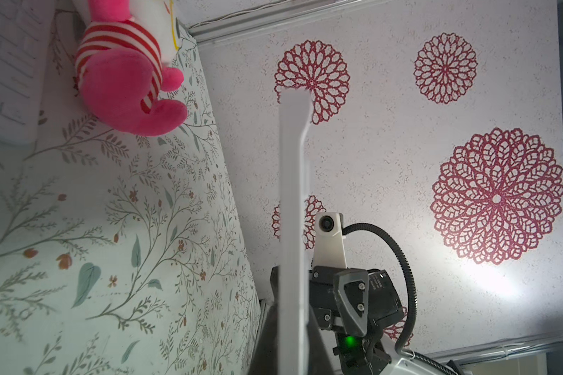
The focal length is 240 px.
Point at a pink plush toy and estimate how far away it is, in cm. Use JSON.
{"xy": [121, 73], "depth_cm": 20.5}
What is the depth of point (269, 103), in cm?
65.3
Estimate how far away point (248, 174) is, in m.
0.682
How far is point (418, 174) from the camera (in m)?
0.675
